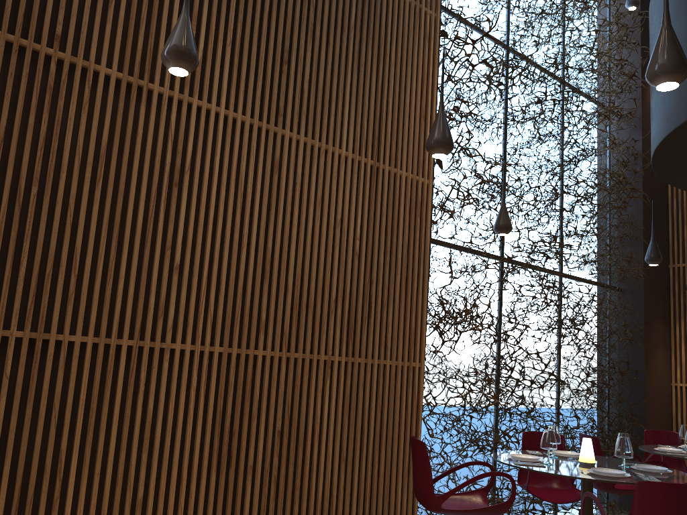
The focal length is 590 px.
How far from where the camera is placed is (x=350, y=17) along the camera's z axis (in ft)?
19.1

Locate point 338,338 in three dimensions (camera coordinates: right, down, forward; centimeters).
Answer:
(-5, 59, 537)

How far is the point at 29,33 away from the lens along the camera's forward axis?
13.0ft

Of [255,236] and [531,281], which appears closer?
[255,236]

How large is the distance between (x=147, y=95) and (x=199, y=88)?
17.7 inches

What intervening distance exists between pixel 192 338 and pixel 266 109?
2.04 metres

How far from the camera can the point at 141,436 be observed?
4265 mm

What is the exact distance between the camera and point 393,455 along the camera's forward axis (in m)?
5.68

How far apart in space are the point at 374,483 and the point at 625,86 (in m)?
7.42

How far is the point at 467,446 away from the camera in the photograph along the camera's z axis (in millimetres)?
6534

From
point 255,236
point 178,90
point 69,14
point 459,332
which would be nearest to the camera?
point 69,14

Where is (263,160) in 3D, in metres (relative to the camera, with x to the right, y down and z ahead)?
(-0.69, -0.97, 5.09)

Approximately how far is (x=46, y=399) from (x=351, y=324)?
260 cm

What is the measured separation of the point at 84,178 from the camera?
4.16 metres

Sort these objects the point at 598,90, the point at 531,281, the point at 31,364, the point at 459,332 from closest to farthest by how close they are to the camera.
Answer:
the point at 31,364 → the point at 459,332 → the point at 531,281 → the point at 598,90

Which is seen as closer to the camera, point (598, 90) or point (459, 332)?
point (459, 332)

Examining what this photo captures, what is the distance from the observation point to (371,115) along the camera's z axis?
19.2ft

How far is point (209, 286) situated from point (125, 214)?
0.84 m

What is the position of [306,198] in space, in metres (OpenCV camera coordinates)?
(-0.33, -0.66, 5.27)

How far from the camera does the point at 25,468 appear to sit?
3796 millimetres

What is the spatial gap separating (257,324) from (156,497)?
4.91 ft

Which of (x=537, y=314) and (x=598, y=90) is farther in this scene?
(x=598, y=90)

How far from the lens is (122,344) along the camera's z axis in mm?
4188
